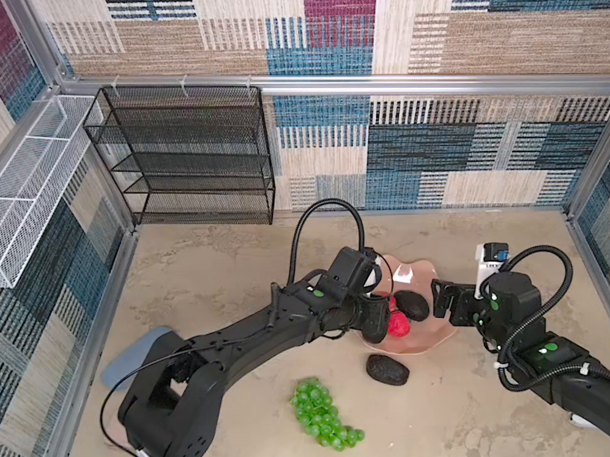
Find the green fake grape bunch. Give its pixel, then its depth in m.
(315, 410), 0.870 m
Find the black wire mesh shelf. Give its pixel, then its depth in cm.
(168, 152), 111.7 cm
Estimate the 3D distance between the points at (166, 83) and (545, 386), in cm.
88.8
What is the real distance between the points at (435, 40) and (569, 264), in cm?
52.9
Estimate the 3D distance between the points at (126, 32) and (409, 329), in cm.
80.6
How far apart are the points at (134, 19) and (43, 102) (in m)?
0.239
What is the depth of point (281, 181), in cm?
118.4
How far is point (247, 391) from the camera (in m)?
0.939
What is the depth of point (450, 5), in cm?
86.1
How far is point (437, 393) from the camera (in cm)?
92.5
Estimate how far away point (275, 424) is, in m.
0.884
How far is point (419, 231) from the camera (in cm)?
119.6
